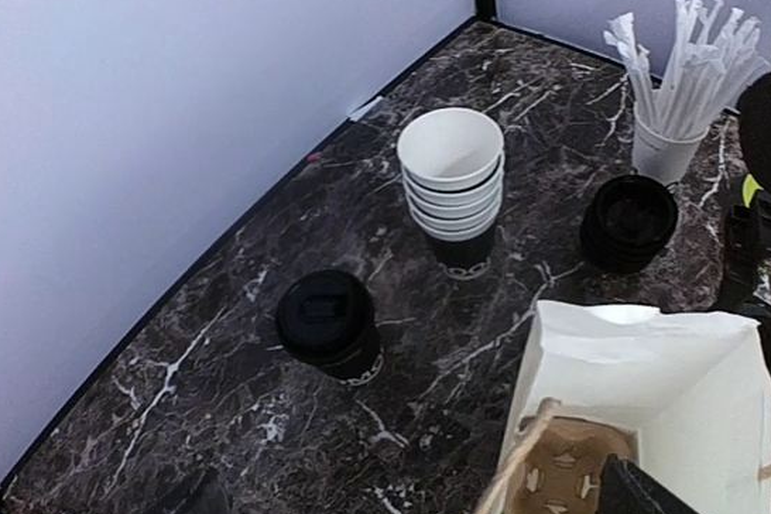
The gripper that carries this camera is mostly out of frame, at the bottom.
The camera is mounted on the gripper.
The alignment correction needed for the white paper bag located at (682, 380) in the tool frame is 16.7 cm right and 9.2 cm down.
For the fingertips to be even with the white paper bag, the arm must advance 13.4 cm.
